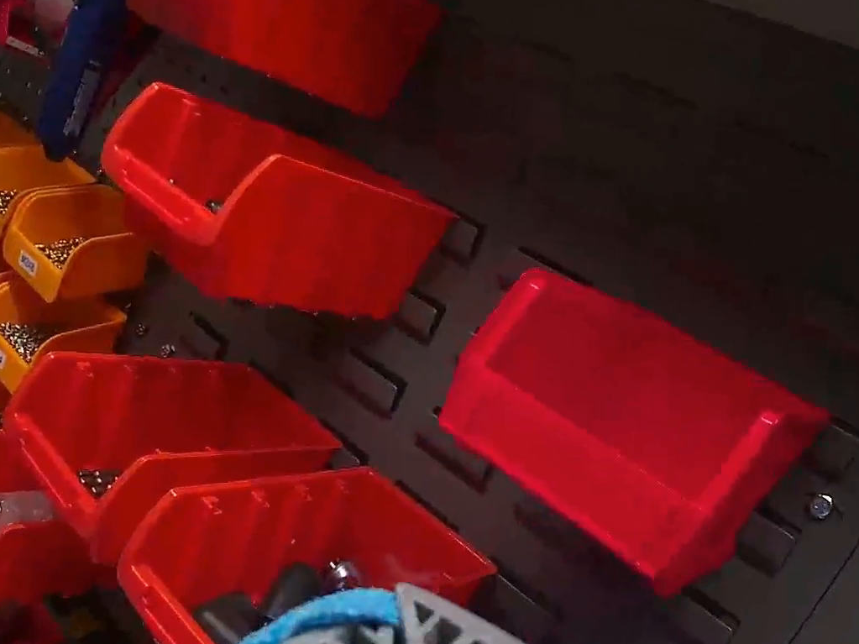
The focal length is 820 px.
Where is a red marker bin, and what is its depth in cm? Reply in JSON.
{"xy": [318, 234], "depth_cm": 38.6}
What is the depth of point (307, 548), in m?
0.443
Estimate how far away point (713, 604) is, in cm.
37.0
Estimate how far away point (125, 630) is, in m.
0.600
